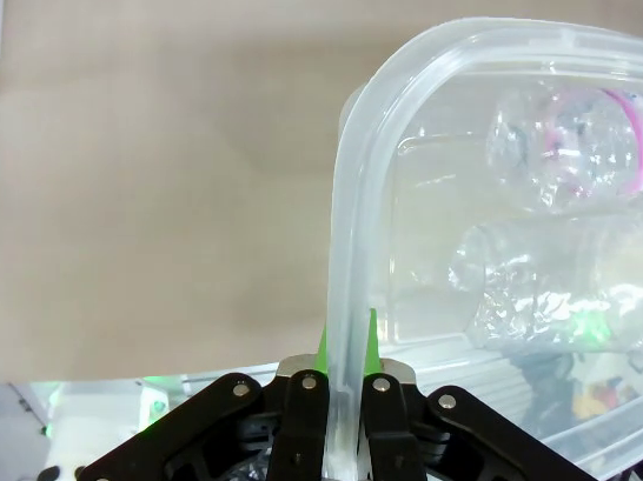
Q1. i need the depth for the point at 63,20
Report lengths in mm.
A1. 227mm

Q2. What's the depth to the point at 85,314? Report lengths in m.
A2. 0.326m

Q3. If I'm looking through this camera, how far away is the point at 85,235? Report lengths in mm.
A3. 297mm

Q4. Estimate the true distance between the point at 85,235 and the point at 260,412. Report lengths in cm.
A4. 26.1cm

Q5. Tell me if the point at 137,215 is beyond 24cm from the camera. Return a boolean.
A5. true

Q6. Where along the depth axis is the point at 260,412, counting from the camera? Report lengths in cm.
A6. 10.3cm

